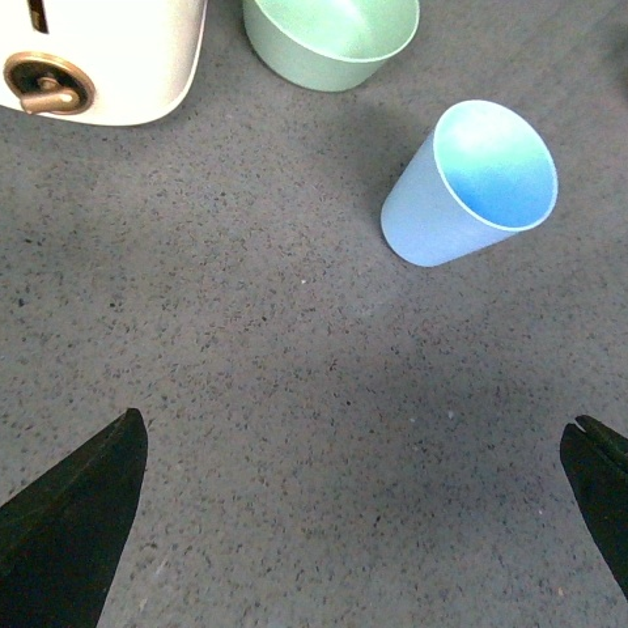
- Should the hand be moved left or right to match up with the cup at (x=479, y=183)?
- Right.
